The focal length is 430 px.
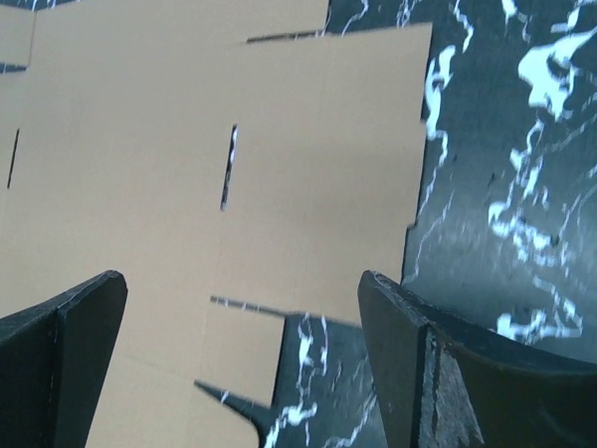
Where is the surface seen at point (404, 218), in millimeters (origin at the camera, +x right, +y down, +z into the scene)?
(59, -3, 247)

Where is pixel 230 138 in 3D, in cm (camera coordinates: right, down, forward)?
(-4.8, -6.0, 30.2)

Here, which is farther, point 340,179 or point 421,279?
point 340,179

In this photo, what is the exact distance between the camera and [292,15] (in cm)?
29.5

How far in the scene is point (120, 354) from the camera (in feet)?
1.038

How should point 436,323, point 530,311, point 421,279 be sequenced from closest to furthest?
point 436,323
point 530,311
point 421,279

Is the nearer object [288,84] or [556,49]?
[556,49]

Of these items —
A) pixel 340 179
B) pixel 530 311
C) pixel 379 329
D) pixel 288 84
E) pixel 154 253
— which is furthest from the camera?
pixel 154 253

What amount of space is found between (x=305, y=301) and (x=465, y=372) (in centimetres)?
19.0

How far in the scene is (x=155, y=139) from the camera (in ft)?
1.079

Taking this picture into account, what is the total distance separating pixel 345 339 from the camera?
0.252 metres

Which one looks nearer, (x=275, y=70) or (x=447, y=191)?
(x=447, y=191)

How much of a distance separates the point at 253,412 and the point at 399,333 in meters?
0.191

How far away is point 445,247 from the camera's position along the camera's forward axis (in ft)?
0.783

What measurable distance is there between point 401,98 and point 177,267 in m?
0.187

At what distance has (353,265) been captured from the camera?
0.256m

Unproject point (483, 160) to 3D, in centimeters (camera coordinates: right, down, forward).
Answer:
(9.7, -3.3, 23.7)

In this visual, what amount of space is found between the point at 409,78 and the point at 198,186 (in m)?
0.156

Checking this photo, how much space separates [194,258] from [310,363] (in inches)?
4.29

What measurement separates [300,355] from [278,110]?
0.523 feet

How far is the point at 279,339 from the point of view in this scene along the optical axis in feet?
0.879

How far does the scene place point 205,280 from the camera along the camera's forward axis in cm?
29.5

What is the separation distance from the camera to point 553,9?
9.19 inches
